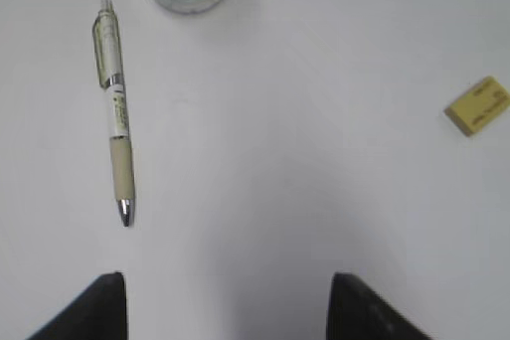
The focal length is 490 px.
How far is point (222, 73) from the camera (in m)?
0.311
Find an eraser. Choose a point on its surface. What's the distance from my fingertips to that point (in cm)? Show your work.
Where the fingertips would meet: at (226, 322), depth ≈ 12.0 cm
Eraser: at (479, 104), depth ≈ 29.3 cm
Forward = object depth - fingertip depth = 29.3 - 12.0 = 17.3 cm
Right of the fingertips ≈ 15.4 cm
Down from the fingertips ≈ -7.9 cm
Total distance = √(forward² + right² + down²) = √(17.3² + 15.4² + (-7.9)²) = 24.5 cm
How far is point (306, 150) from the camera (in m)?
0.304
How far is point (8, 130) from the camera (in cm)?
31.0
